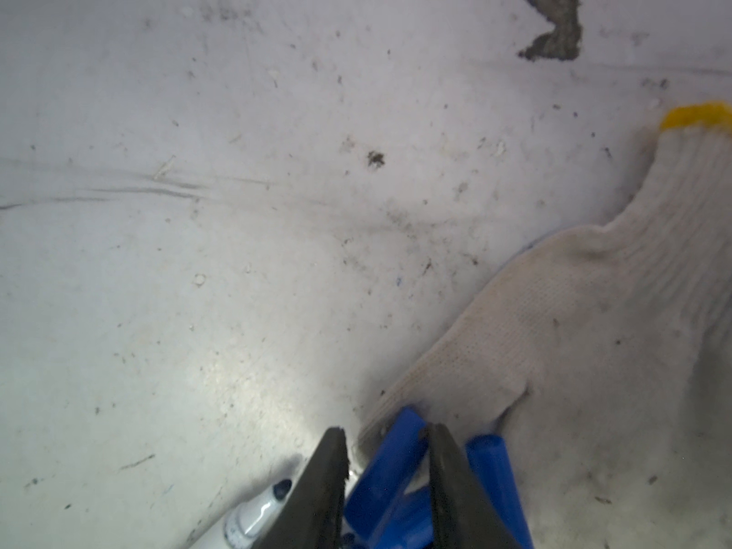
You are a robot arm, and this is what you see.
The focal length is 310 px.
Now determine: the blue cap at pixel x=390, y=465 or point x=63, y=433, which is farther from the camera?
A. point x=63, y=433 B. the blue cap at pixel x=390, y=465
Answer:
A
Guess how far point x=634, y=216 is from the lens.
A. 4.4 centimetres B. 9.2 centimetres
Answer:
B
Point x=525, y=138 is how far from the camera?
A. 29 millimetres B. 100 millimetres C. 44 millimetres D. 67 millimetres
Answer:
B
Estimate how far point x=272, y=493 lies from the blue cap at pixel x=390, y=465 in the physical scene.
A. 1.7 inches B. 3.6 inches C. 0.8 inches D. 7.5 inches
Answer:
A
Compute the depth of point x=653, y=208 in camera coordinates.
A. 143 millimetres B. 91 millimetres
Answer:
B
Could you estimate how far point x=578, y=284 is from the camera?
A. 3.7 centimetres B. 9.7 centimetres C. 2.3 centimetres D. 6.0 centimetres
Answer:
B
